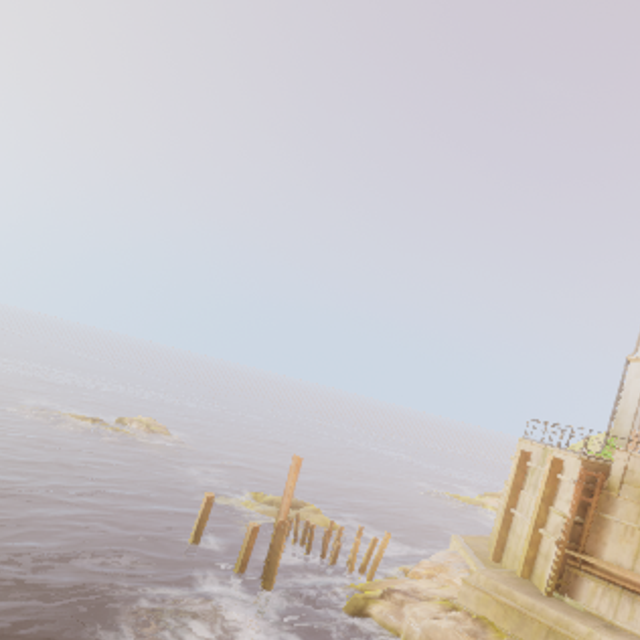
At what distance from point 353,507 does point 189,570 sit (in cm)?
2556

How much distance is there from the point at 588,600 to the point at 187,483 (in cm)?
3051

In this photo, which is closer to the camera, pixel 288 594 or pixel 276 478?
pixel 288 594

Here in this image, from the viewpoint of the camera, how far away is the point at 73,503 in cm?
3294

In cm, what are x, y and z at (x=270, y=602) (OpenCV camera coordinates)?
(-199, 1151, 2483)

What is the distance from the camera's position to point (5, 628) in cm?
1812

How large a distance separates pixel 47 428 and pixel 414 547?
102ft

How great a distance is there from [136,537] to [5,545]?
240 inches

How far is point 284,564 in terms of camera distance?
100ft

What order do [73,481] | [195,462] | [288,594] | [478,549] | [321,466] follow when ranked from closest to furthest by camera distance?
[288,594], [478,549], [73,481], [195,462], [321,466]

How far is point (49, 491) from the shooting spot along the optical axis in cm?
3421

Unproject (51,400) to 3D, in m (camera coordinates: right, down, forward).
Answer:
(-28.43, 9.26, 71.30)

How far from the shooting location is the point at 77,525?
29.4 m

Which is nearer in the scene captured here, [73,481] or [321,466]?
[73,481]

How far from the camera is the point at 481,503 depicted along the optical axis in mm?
62966

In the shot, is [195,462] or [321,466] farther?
[321,466]

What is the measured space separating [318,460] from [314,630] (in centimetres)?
5283

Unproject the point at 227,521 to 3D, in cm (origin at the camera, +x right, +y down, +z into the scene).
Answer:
(-521, 1173, 3613)

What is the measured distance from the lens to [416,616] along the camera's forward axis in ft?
70.2

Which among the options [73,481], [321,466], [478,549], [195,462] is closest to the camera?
[478,549]

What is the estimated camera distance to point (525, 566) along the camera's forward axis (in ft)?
75.1

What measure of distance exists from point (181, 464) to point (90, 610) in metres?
31.3

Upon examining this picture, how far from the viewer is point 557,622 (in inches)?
752
